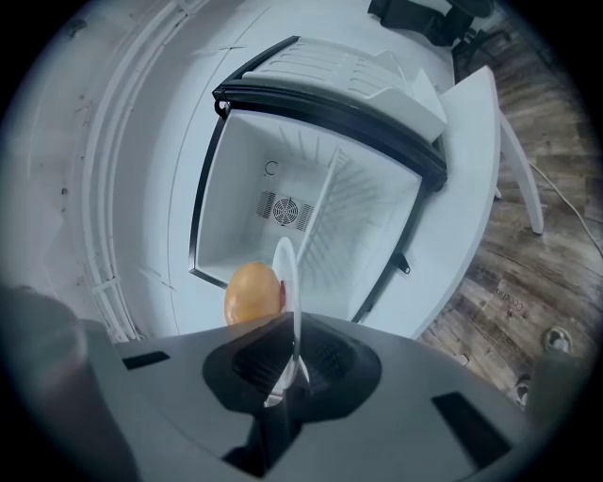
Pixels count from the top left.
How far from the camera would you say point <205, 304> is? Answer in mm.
1212 mm
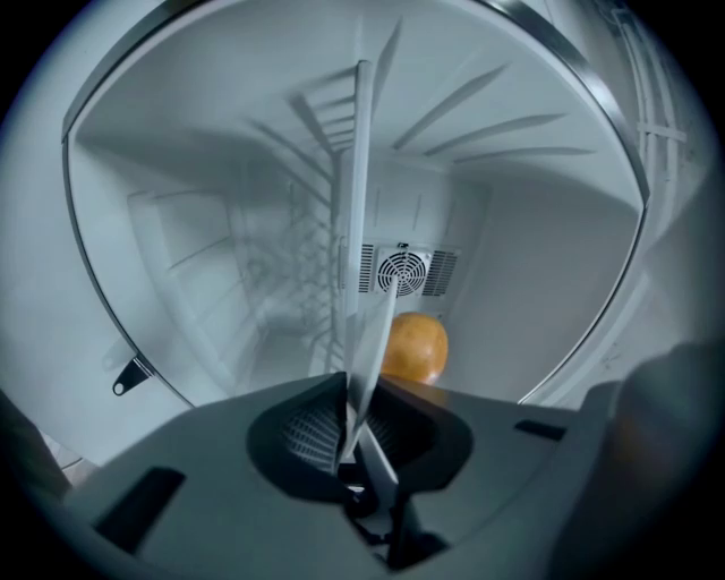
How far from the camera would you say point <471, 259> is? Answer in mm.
270 mm
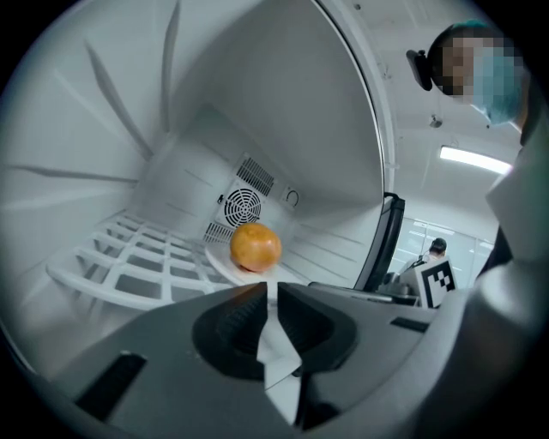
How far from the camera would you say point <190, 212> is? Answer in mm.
197 mm
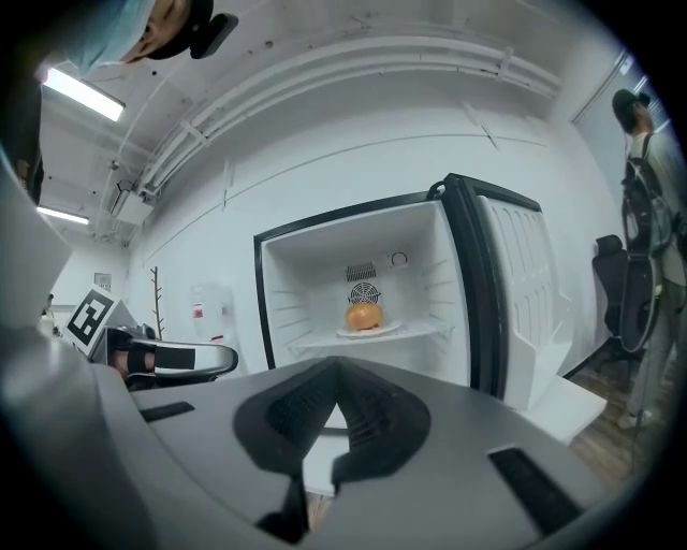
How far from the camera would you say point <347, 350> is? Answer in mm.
474 mm
